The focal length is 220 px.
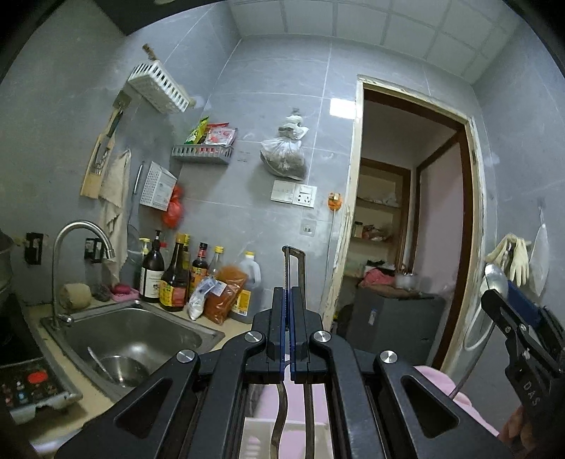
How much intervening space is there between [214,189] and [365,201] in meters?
1.678

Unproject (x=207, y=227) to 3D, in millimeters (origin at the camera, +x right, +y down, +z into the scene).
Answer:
(-318, -43, 868)

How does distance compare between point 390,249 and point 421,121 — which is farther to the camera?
point 390,249

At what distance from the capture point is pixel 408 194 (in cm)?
196.6

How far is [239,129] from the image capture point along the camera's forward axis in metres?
0.891

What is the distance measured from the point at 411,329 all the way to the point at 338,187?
98.9 cm

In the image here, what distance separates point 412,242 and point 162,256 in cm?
202.3

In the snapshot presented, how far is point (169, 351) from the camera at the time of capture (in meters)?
0.549

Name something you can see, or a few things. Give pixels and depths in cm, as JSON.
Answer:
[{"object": "brushed steel sink", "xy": [131, 335], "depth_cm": 52.4}]

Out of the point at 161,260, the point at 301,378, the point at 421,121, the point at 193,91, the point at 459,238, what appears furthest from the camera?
the point at 421,121

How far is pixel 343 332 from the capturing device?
1.638 meters

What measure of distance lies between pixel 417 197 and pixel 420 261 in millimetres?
655

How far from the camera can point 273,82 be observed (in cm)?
89.7

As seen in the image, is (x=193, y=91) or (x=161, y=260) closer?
(x=161, y=260)

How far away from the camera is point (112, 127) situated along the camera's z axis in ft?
1.458

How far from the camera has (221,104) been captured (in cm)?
91.8

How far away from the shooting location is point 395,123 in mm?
1603

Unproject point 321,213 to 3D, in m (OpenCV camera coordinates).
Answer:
(0.148, -0.095, 0.827)
